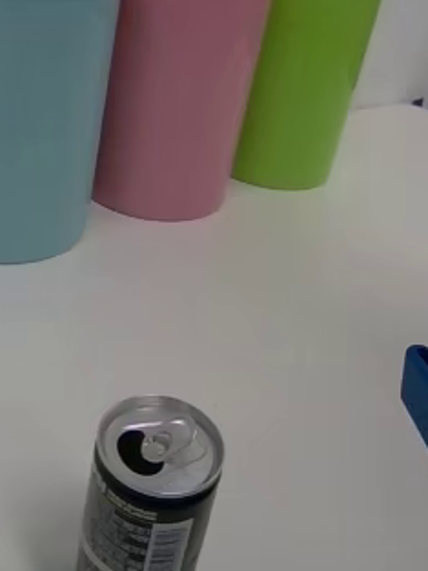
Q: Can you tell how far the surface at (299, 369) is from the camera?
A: Approximately 52.8 centimeters.
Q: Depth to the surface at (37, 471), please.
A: Approximately 40.8 centimeters.
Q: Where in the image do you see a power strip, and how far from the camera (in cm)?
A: I can't answer that: there isn't a power strip in the photo.
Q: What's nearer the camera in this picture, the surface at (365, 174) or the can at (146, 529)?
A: The can at (146, 529).
